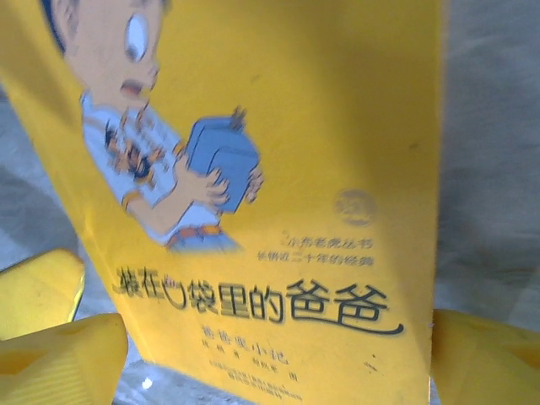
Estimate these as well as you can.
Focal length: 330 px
With y growing downward, would a filter keeping objects whose y is smaller than the y of the cartoon boy at (107,38) keep the yellow comic book at (237,151)?
=> No
Would moving the yellow comic book at (237,151) rightward in the camera view bring it horizontally closer to the cartoon boy at (107,38)?
=> No
After swapping the cartoon boy at (107,38) with the yellow comic book at (237,151), is the cartoon boy at (107,38) on the left or right side of the yellow comic book at (237,151), as seen by the camera?
=> Right
